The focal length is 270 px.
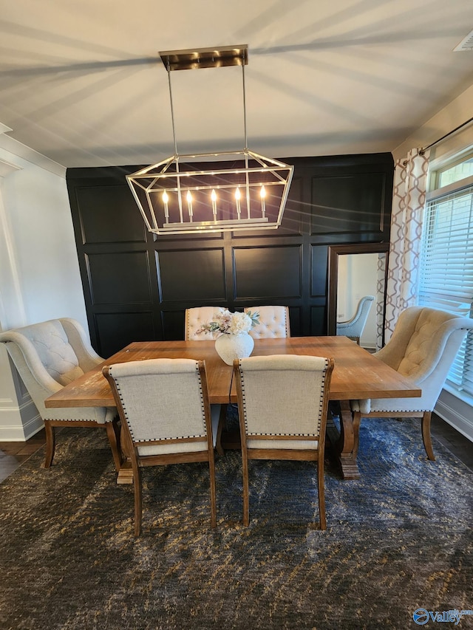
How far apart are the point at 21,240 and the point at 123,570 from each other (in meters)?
2.71

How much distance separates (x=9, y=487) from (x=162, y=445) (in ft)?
4.27

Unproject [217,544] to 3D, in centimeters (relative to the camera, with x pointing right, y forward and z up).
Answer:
(-10, 141, -119)

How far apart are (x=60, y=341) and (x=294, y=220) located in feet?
8.86

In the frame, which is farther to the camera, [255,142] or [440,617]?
[255,142]

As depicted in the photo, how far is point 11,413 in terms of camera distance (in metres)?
2.40

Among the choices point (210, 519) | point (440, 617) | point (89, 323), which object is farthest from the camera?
point (89, 323)

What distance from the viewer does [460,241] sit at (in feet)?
7.59

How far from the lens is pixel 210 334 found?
8.74 feet

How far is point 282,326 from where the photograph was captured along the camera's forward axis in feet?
8.84

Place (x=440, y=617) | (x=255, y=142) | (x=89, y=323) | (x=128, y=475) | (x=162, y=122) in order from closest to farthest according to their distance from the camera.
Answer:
1. (x=440, y=617)
2. (x=128, y=475)
3. (x=162, y=122)
4. (x=255, y=142)
5. (x=89, y=323)

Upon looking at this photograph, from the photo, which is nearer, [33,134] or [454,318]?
[454,318]

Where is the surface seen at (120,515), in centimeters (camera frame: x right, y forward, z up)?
(-68, 160, -118)

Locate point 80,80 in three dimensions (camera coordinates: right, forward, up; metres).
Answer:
(-0.96, 1.69, 1.46)

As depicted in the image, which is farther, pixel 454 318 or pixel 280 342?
pixel 280 342

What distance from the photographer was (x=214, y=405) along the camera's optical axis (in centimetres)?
187

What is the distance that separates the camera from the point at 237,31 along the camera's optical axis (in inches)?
54.4

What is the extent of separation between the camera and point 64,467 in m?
2.01

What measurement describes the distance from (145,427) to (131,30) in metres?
1.99

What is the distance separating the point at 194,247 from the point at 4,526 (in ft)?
9.17

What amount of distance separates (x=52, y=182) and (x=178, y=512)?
3.41 metres

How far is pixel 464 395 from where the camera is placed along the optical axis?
2.29 meters

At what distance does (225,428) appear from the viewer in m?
2.37
